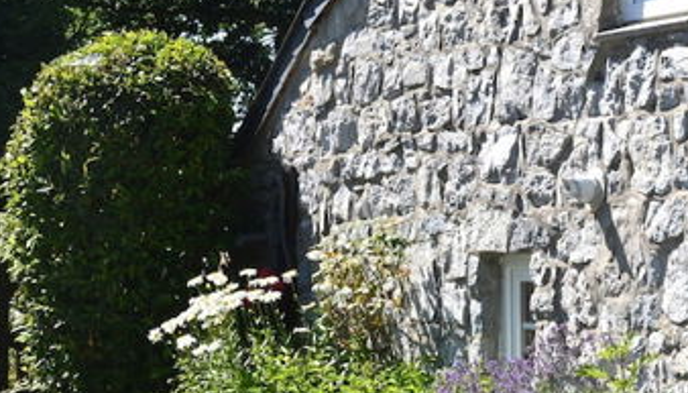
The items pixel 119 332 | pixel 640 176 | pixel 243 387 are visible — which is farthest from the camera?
pixel 119 332

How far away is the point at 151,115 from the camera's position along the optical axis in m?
13.1

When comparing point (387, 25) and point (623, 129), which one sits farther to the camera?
point (387, 25)

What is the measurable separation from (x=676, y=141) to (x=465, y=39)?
2.30 meters

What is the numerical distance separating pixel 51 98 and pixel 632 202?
5573mm

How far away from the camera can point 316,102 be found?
1254cm

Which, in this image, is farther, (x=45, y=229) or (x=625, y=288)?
(x=45, y=229)

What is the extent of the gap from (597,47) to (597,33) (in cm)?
8

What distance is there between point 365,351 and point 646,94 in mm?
3193

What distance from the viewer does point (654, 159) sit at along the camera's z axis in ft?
28.9

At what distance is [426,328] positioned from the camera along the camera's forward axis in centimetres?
1097

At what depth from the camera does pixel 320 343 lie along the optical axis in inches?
455

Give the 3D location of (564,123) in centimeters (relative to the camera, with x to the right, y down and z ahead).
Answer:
(121, -40, 959)

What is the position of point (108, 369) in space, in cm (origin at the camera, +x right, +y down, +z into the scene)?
(-175, 129, 1321)

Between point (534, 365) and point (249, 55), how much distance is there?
56.5 ft

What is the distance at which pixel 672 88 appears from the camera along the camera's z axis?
8.68 meters

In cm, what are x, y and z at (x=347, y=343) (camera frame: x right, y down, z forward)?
(2, 94, 1138)

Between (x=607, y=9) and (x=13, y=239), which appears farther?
(x=13, y=239)

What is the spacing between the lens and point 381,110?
11.6 metres

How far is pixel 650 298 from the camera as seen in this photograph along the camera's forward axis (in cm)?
884

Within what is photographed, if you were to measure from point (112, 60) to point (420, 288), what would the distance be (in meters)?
3.51

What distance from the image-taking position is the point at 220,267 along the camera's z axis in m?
12.6

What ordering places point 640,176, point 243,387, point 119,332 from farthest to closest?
1. point 119,332
2. point 243,387
3. point 640,176
